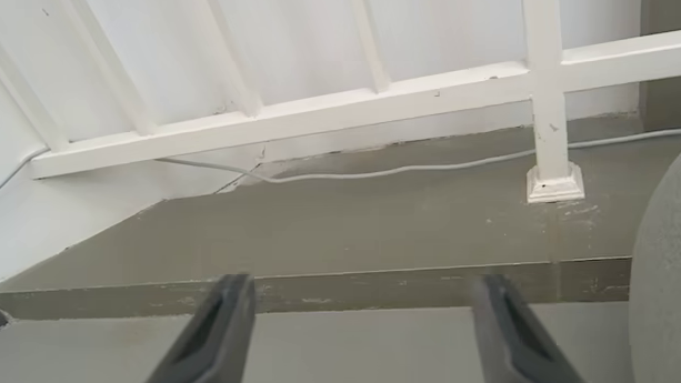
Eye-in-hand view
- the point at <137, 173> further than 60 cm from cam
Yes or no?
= Yes
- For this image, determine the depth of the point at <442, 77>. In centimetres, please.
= 71.3
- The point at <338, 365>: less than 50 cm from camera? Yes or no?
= No
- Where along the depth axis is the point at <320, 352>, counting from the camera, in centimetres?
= 72.3
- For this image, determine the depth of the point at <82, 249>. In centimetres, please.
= 102.7
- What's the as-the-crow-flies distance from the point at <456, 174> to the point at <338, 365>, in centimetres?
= 34.9
